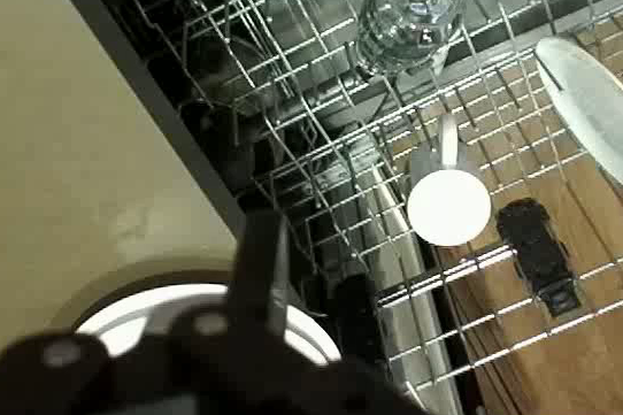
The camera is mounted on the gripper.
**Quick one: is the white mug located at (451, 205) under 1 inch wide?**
no

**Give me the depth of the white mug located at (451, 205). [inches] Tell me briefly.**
About 32.3 inches from the camera.

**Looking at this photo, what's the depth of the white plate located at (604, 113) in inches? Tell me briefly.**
31.8 inches or so.

